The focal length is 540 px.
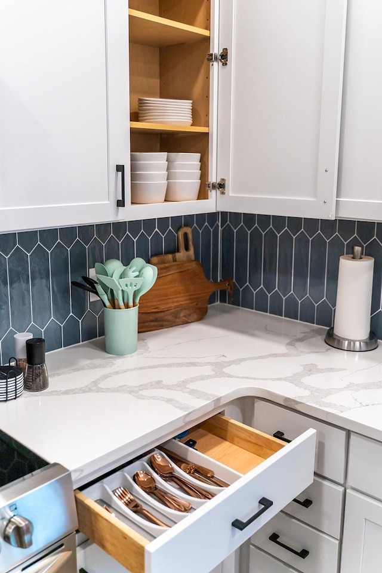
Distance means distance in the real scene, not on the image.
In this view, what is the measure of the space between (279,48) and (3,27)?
2.70 ft

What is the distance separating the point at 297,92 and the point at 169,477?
116 cm

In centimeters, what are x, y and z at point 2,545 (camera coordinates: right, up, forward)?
(-35, -48, 100)

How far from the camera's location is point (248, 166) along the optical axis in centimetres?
179

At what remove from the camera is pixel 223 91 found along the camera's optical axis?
181 centimetres

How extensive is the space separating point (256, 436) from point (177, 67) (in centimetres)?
129

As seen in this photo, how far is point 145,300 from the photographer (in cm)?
199

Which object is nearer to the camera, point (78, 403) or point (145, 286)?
point (78, 403)

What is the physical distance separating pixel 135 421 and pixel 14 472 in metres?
0.31

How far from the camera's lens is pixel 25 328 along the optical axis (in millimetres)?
1730

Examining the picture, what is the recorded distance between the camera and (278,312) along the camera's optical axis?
221 cm

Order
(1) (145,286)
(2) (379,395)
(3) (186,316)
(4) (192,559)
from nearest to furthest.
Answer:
(4) (192,559) < (2) (379,395) < (1) (145,286) < (3) (186,316)

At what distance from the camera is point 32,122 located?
4.29 feet

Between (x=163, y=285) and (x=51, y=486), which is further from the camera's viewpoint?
(x=163, y=285)

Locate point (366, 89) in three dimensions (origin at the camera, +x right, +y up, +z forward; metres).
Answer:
(0.48, 0.54, 1.48)

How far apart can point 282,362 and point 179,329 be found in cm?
48

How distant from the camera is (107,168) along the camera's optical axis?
1504 millimetres

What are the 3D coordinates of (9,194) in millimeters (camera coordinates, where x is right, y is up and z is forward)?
(-435, 221, 1292)

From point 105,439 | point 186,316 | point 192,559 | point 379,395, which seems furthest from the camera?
point 186,316

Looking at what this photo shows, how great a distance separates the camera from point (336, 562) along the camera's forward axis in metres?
1.48

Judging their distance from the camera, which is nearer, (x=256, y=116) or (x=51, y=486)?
(x=51, y=486)

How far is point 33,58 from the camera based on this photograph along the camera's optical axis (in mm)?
1289

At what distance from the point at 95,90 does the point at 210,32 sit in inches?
22.6
